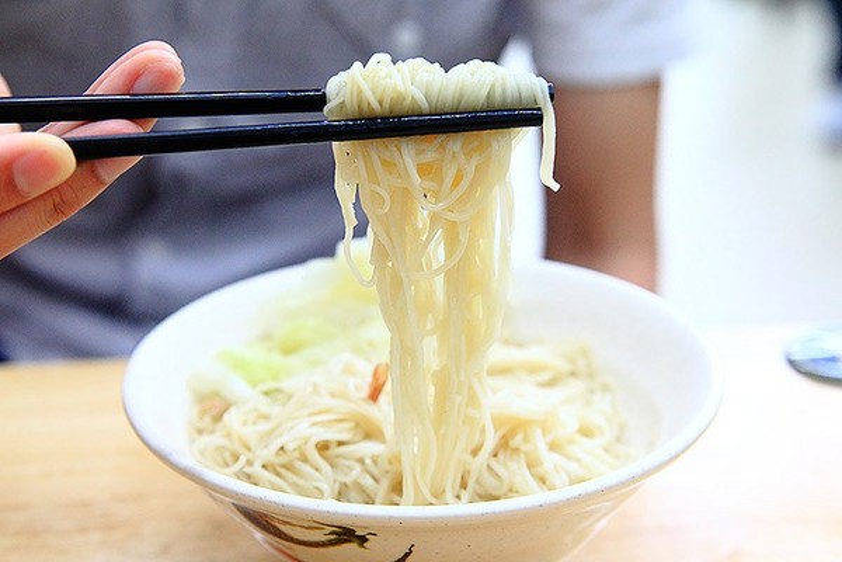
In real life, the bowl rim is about 18.5 centimetres long.
